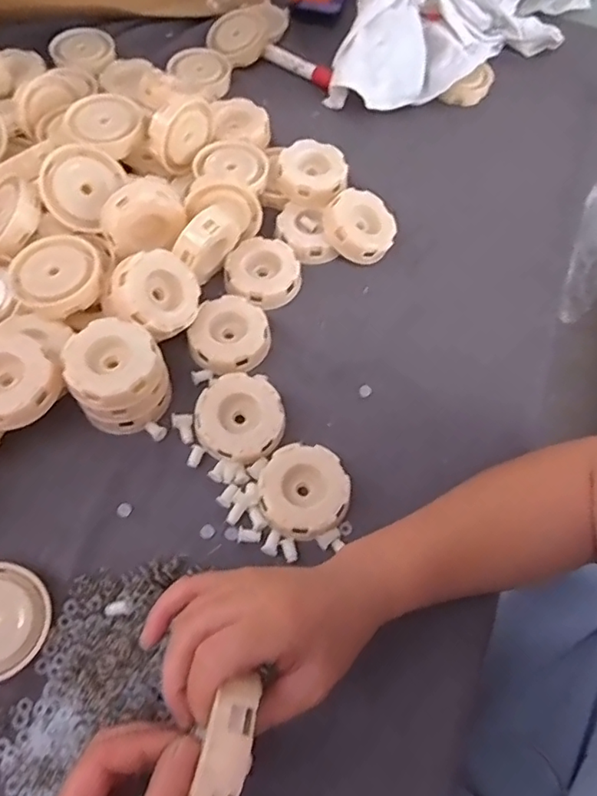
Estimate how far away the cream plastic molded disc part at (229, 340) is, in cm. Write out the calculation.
Opposite edges: (187, 335), (271, 335)
True span ≈ 6.9 cm
Span in the image = 271 - 187 = 84 px
Focal length ≈ 540 px
Distance from the camera = focal length × true span / span in the image = 540 × 6.9 / 84 = 44.4 cm
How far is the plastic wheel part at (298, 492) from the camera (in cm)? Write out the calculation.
Opposite edges: (304, 445), (304, 541)
True span ≈ 6.9 cm
Span in the image = 541 - 445 = 96 px
Distance from the camera = focal length × true span / span in the image = 540 × 6.9 / 96 = 38.8 cm
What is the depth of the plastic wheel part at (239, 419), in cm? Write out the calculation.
Opposite edges: (241, 372), (241, 464)
True span ≈ 7.0 cm
Span in the image = 464 - 372 = 92 px
Distance from the camera = focal length × true span / span in the image = 540 × 7.0 / 92 = 41.1 cm
